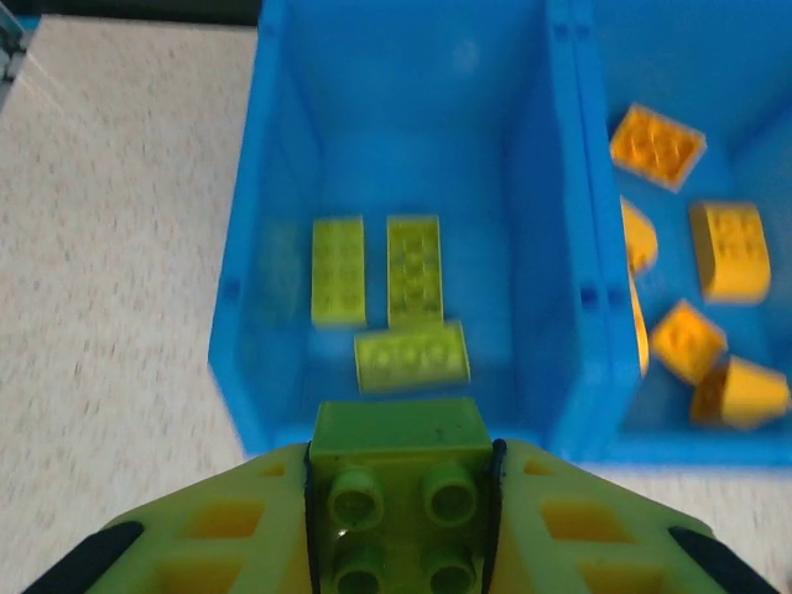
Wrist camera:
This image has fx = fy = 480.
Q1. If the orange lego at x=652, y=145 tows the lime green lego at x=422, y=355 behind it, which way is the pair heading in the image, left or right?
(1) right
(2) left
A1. (1) right

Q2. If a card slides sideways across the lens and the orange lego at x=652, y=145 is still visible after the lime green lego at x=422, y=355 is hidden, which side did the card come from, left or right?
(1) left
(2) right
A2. (1) left

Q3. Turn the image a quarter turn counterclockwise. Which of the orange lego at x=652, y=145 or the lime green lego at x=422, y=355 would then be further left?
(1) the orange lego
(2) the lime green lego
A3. (1) the orange lego

